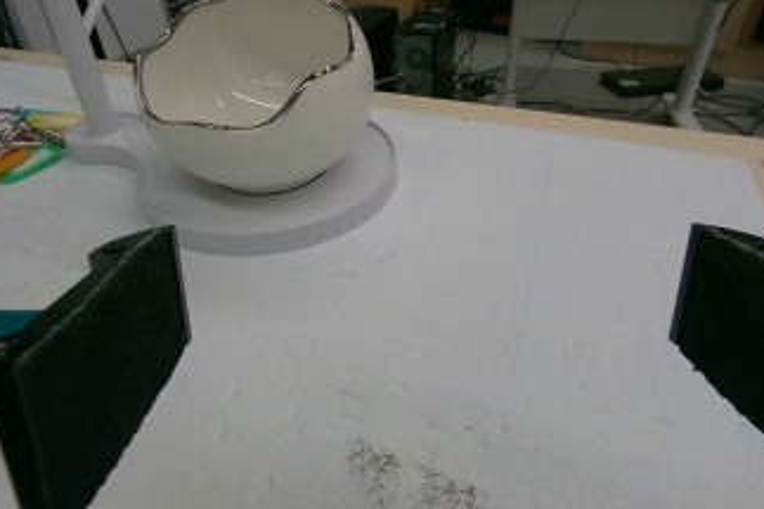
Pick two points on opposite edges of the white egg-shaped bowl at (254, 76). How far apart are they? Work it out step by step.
Real size ≈ 12.0 cm
Edges: (149, 127), (368, 54)
Size in the image = √((368 - 149)² + (127 - 54)²) = 231 px
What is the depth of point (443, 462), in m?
0.180
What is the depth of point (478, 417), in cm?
19.3
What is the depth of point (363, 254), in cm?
27.5
